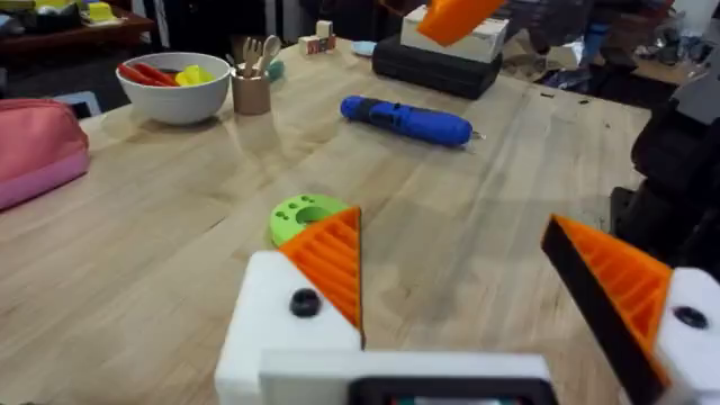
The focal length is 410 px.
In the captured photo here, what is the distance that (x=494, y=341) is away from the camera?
0.34 meters

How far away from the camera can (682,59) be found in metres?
1.46

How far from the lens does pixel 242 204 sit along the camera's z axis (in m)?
0.46

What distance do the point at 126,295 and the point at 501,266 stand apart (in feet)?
1.15

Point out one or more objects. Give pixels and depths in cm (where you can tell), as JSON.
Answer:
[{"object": "black case", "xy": [438, 68], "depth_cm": 78.0}, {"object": "white bowl", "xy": [174, 87]}]

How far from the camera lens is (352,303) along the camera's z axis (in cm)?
14.2

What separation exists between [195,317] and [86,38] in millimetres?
1330

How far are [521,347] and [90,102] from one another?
152.1cm

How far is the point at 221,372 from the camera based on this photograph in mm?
113

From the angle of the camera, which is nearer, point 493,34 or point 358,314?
point 358,314

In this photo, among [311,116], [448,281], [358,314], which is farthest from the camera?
[311,116]

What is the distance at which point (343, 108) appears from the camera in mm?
648

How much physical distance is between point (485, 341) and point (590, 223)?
24.6 cm

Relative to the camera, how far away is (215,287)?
1.189ft

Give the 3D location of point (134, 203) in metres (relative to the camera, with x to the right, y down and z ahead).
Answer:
(-0.243, -0.004, 0.448)

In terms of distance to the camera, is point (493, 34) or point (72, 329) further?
point (493, 34)

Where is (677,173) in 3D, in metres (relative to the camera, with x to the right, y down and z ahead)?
(0.292, -0.030, 0.372)

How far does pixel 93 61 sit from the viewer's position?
1.93m
